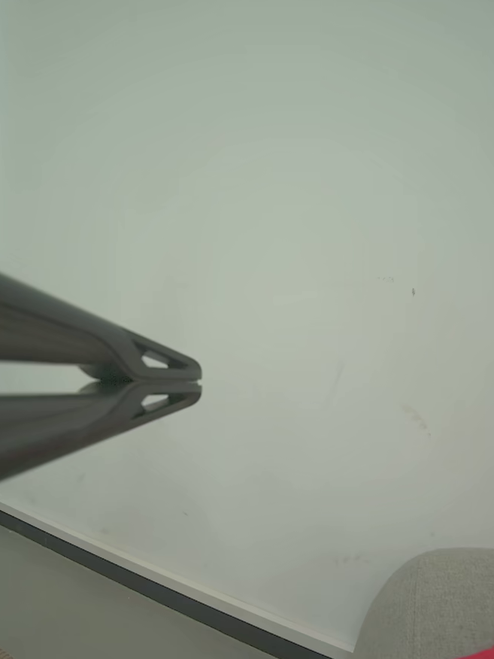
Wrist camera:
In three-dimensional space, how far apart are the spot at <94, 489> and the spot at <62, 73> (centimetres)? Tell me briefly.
Close to 90.5 cm.
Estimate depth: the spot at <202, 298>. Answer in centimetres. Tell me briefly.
About 64.4 cm from the camera.
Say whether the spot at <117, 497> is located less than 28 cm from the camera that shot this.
no
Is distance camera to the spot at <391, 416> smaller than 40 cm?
no
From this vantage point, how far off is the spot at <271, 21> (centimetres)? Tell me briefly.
Maybe 62.2 cm.
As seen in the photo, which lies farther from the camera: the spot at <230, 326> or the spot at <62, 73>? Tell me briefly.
It's the spot at <62, 73>.
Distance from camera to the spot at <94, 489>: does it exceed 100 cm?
no
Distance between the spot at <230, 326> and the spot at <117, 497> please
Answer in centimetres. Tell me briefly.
Close to 42.3 cm.
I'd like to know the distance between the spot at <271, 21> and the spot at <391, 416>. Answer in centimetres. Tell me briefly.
It's about 62.2 cm.
